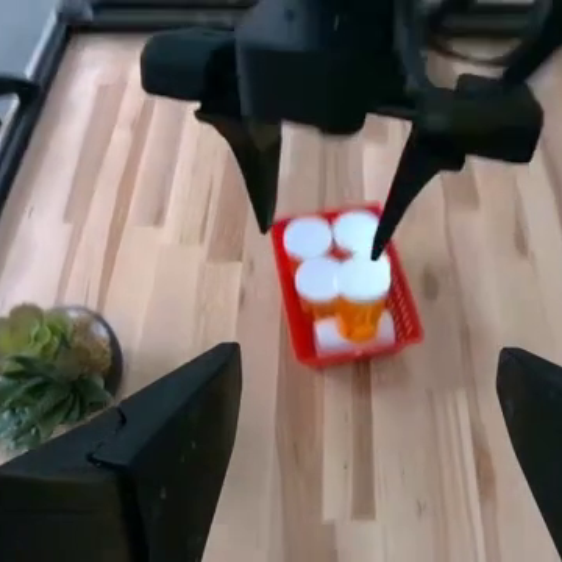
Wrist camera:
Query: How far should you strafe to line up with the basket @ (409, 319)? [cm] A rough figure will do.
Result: Something like 6 cm to the right.
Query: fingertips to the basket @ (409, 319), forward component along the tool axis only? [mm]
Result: 318 mm along the approach axis.
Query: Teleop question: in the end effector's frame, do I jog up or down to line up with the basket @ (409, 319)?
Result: Go down.
